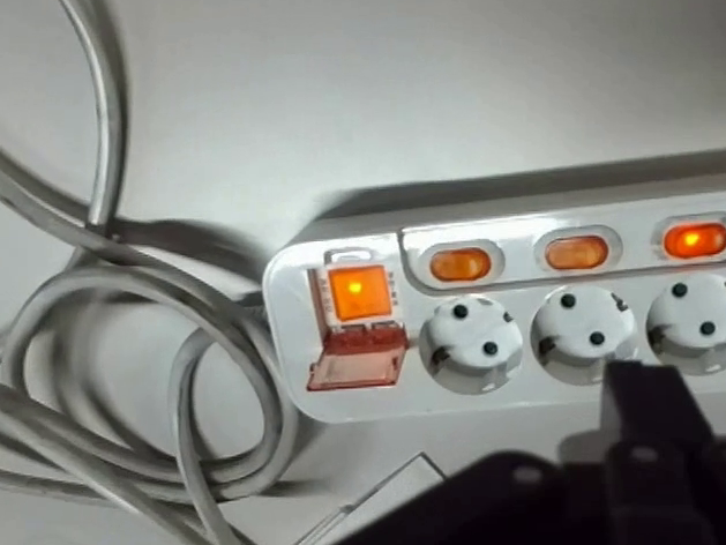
[request] Is there a lit main switch in this image?
[reply] Yes
[request] Depth estimate for the point at (55,502), please. Use centimeters. Leave out the unit.
[reply] 42.2
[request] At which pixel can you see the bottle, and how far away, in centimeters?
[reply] Not found
[request] Looking at this photo, what's the depth of the point at (627,483)? Use centimeters. Leave out the unit.
[reply] 11.4
